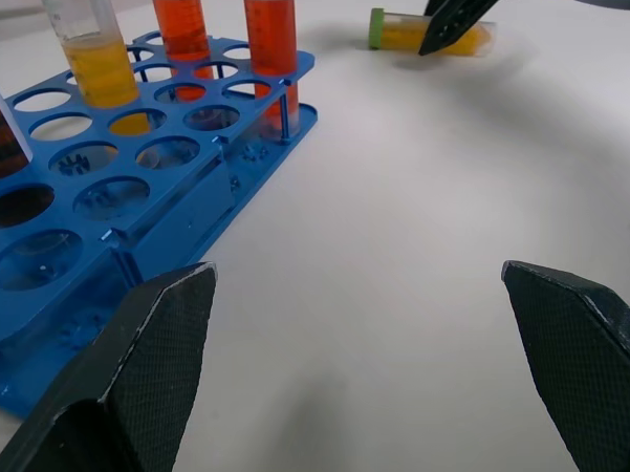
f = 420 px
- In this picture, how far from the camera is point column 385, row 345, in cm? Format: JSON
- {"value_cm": 16.4}
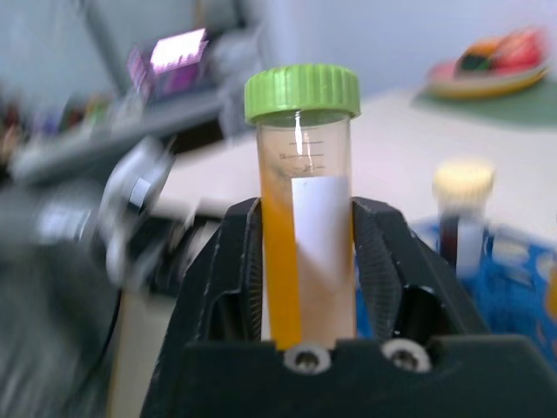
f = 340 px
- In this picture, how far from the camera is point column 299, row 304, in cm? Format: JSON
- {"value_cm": 10.1}
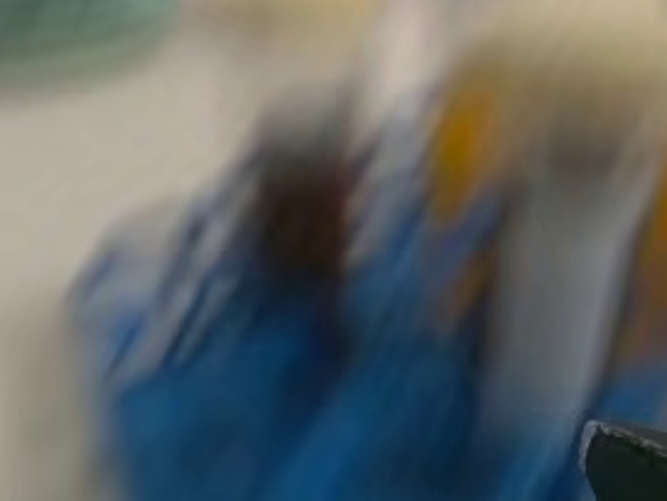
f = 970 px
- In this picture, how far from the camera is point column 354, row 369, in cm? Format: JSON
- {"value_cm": 22.3}
